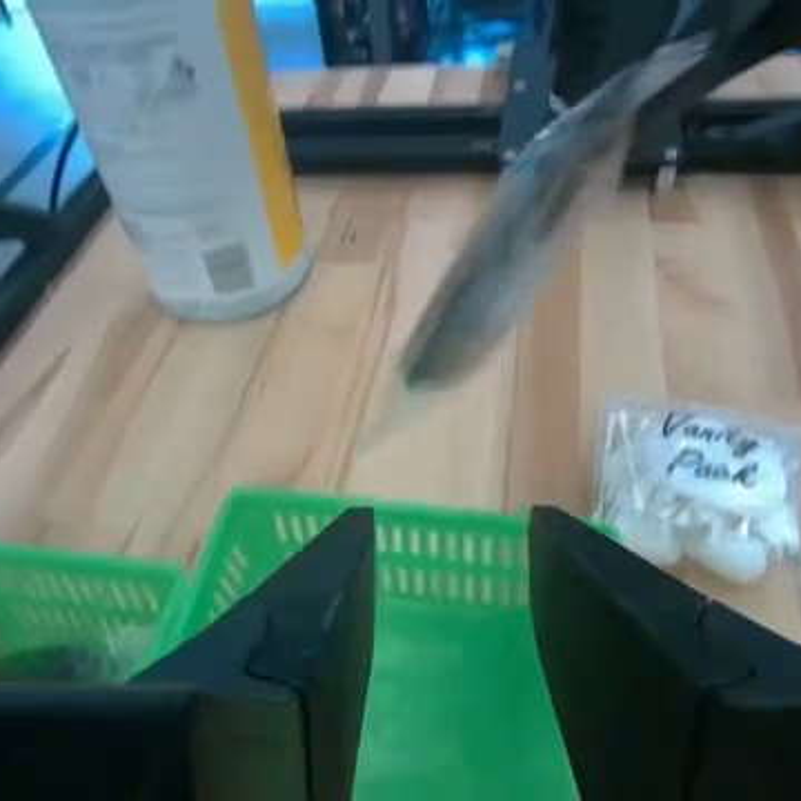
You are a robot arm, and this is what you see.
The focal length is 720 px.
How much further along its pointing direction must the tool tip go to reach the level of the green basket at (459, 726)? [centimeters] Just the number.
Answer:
11.9
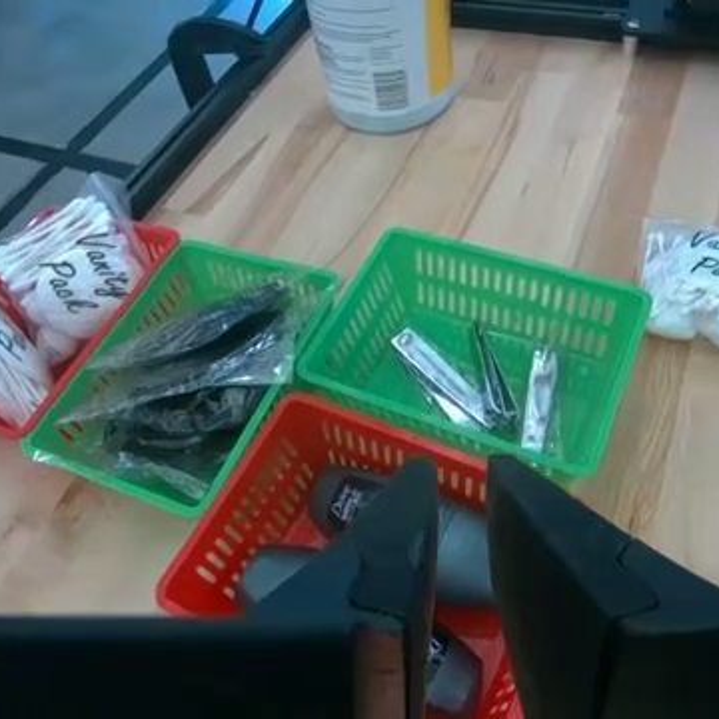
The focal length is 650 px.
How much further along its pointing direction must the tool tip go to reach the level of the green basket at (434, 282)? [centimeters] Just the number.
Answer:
28.5
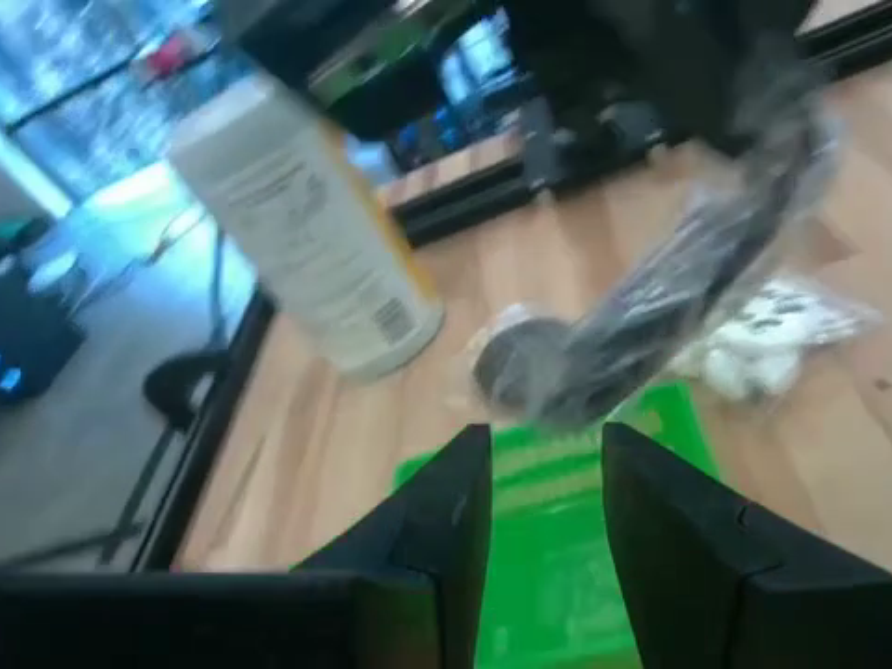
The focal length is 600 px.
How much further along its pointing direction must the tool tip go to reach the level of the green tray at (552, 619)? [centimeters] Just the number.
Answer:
12.2
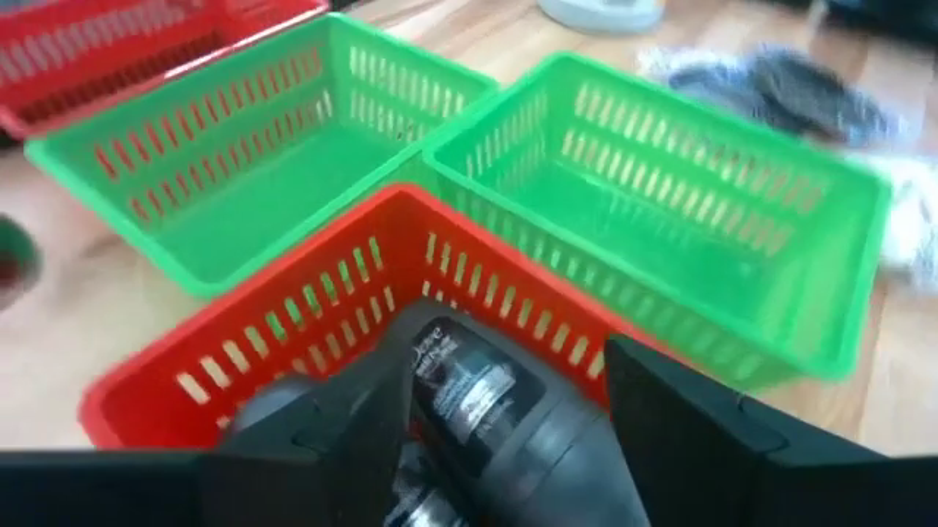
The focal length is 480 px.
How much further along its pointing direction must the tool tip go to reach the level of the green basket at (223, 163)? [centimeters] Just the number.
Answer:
14.0
